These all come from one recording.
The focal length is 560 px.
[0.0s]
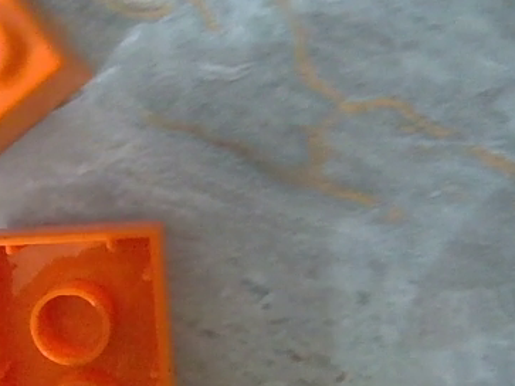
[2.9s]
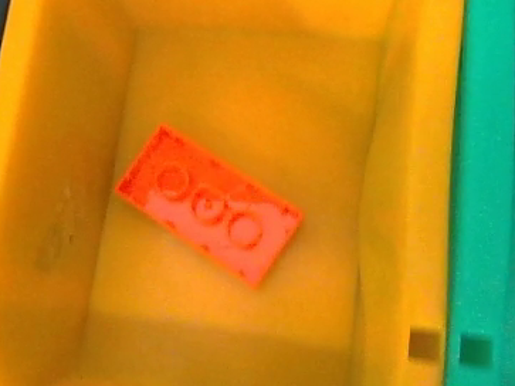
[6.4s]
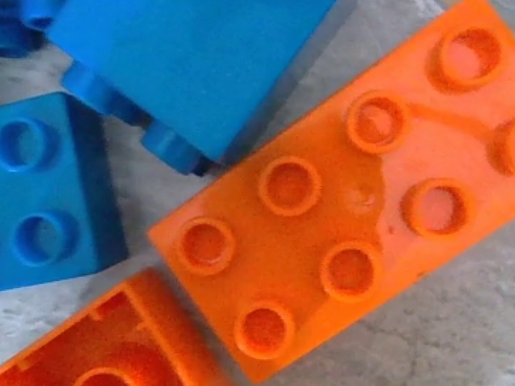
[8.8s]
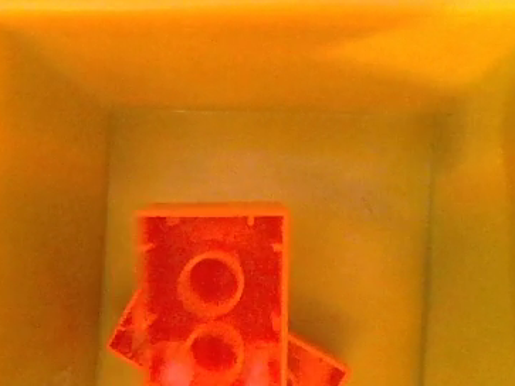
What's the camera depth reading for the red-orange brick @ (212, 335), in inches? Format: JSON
{"estimate_in": 4.9}
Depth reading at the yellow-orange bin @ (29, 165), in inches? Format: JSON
{"estimate_in": 4.7}
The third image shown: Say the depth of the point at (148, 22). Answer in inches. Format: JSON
{"estimate_in": 3.1}
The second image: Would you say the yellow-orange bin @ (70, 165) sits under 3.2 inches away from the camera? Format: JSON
{"estimate": false}
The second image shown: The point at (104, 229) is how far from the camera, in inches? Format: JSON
{"estimate_in": 8.3}
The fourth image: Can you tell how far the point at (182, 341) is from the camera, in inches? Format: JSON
{"estimate_in": 4.9}
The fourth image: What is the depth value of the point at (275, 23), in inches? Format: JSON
{"estimate_in": 4.1}
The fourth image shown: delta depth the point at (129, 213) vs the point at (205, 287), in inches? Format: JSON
{"estimate_in": 1.9}
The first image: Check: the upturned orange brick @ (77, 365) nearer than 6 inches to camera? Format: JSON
{"estimate": true}
